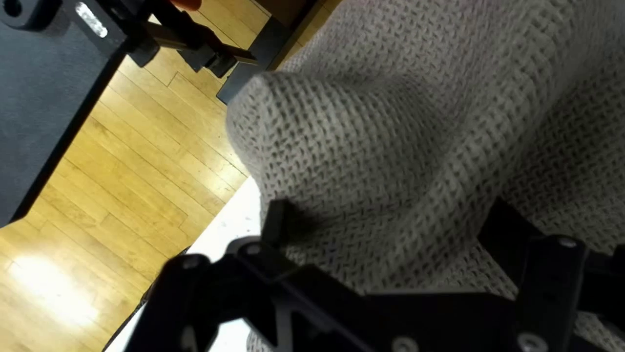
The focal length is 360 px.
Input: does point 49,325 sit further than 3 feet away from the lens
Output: yes
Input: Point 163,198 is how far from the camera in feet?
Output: about 3.7 feet
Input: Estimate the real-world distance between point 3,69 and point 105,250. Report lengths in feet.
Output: about 3.8 feet
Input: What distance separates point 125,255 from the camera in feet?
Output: about 3.9 feet
